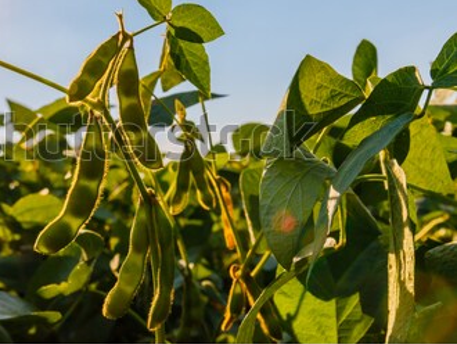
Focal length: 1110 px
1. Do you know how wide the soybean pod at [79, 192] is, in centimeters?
Approximately 1.2 centimeters.
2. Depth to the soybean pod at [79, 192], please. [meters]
Approximately 0.437 meters.
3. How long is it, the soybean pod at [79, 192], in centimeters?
Approximately 5.5 centimeters.
